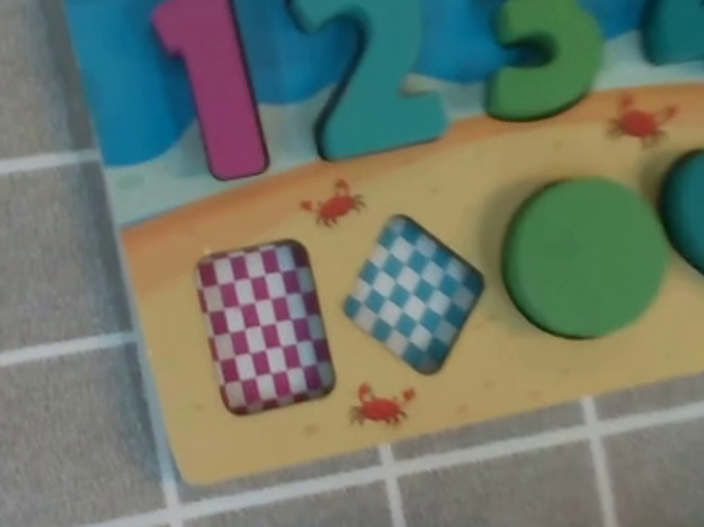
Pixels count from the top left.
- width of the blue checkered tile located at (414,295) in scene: 0.025 metres
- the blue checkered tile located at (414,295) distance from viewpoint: 0.240 metres
